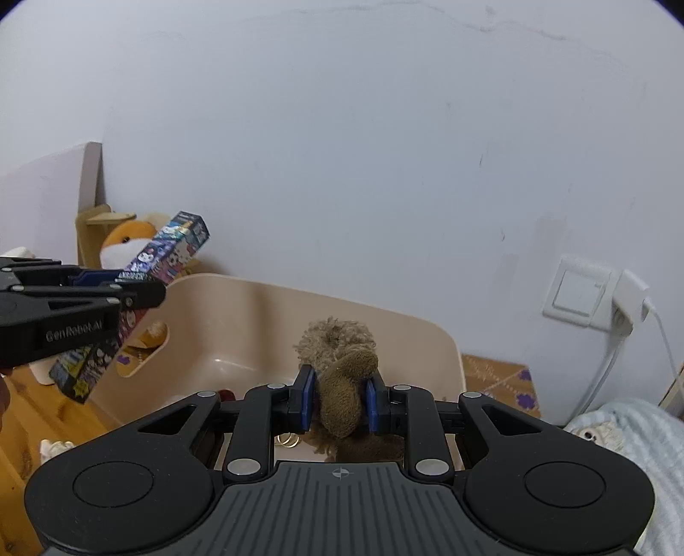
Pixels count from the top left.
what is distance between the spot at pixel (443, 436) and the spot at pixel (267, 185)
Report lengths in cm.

About 40.7 cm.

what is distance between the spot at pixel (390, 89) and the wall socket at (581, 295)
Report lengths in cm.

About 36.7 cm.

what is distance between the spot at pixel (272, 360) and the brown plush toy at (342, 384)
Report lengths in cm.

About 26.2 cm.

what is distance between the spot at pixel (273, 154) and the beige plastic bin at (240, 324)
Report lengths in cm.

About 22.4 cm.

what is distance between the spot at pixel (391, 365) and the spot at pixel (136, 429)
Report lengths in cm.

About 27.9 cm.

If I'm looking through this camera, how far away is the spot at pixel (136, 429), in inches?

I'd estimate 2.5 in.

